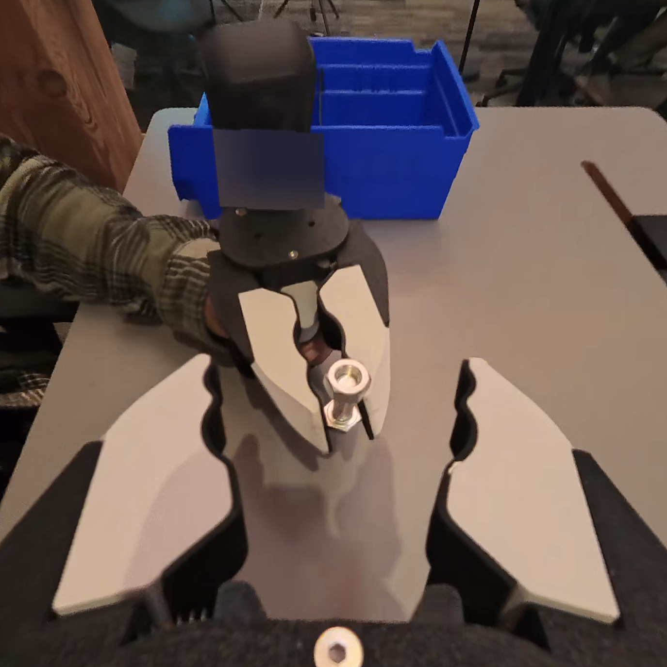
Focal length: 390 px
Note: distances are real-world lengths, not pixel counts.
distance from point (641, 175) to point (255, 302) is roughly 57.9cm
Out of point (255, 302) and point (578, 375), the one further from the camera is point (578, 375).
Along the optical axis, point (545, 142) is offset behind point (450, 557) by 51.7cm.
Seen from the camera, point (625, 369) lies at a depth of 33.6cm.
